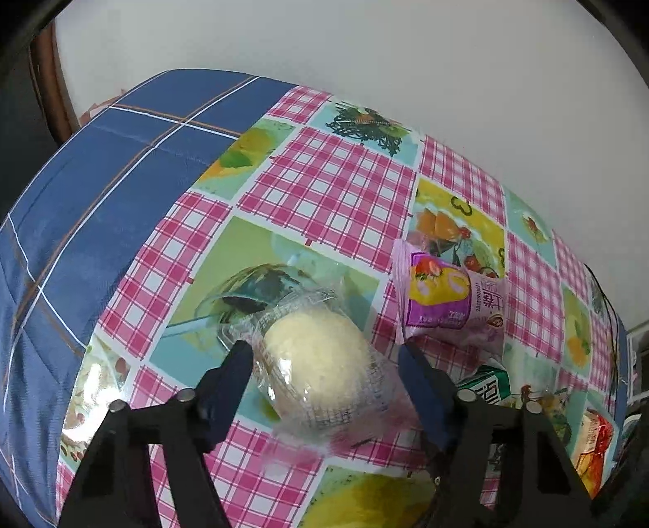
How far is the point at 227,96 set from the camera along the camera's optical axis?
0.249 metres

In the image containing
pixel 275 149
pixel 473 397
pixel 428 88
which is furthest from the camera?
pixel 428 88

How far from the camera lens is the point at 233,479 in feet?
0.318

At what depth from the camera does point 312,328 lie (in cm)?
11.4

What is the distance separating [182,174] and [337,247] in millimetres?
146

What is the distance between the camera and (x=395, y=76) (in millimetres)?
240

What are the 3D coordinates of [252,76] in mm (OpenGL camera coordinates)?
(-104, 277, -285)

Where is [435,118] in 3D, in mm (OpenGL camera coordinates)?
(139, 186, -258)

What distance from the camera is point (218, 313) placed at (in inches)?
5.55

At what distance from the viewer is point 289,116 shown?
236mm

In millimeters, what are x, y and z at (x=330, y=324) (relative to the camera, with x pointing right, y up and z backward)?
(3, -28, -115)

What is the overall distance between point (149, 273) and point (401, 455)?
0.204 meters

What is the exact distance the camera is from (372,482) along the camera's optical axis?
4.32 inches

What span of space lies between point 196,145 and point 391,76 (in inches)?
9.40

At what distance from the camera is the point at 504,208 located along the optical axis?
0.805 ft

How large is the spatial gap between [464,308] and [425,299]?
0.090 feet

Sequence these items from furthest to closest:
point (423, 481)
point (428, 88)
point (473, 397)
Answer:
point (428, 88) → point (423, 481) → point (473, 397)

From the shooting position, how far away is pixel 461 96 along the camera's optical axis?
22.5cm

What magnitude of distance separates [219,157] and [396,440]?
257mm

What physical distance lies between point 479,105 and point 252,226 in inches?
11.76

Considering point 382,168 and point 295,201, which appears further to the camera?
point 382,168

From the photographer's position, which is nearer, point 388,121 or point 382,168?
point 382,168

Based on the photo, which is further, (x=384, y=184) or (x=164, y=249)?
(x=384, y=184)
